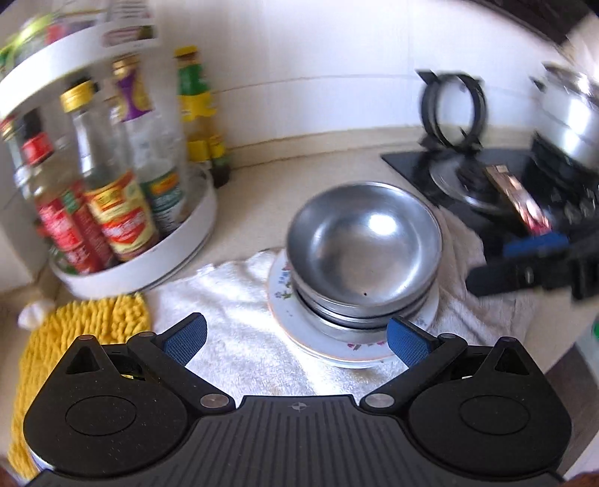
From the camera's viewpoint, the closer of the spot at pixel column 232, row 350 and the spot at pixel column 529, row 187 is the spot at pixel column 232, row 350.
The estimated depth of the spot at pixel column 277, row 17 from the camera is 40 cm.
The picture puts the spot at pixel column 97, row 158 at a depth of 24 cm.
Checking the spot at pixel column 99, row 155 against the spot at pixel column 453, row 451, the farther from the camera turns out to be the spot at pixel column 99, row 155.
